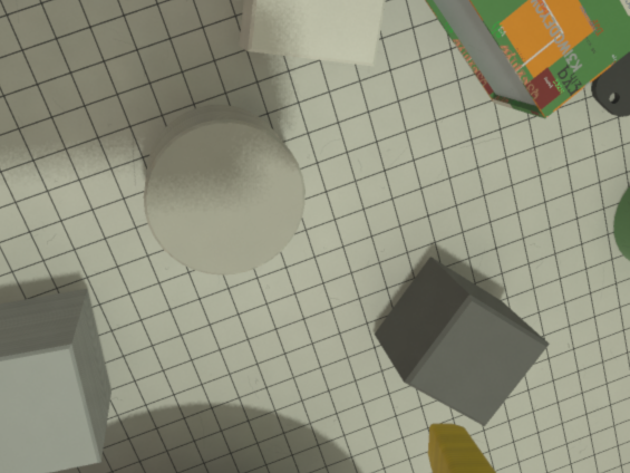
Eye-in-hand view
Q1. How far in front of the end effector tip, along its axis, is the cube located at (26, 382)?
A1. 0.087 meters.

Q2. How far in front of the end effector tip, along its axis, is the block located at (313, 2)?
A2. 0.116 meters.

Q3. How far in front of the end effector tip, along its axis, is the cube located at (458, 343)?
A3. 0.112 meters.

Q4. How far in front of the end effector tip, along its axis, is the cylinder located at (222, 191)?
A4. 0.107 meters.

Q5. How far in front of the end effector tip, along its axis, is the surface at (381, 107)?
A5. 0.147 meters.

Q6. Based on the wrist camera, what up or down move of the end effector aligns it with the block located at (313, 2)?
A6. 0.062 meters up.

